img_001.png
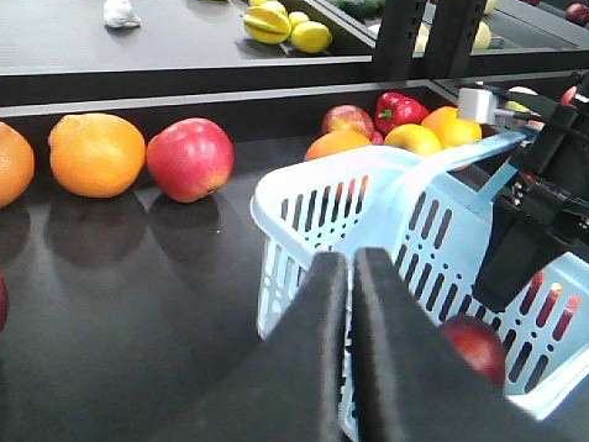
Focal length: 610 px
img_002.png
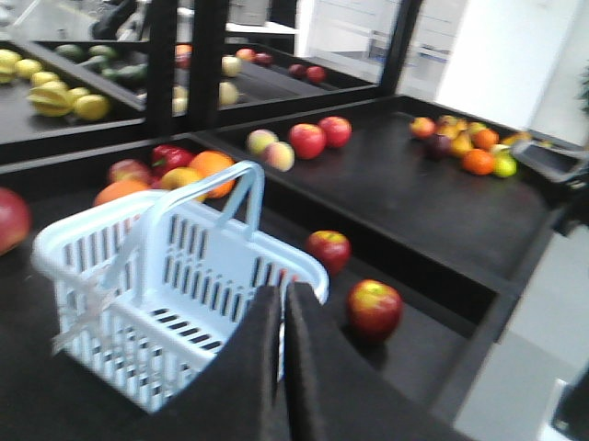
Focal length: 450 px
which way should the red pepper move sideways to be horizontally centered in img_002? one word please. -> Right.
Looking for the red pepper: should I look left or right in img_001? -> Right.
